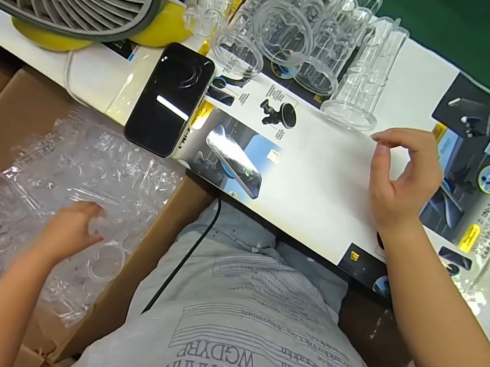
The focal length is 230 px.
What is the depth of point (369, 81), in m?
0.280
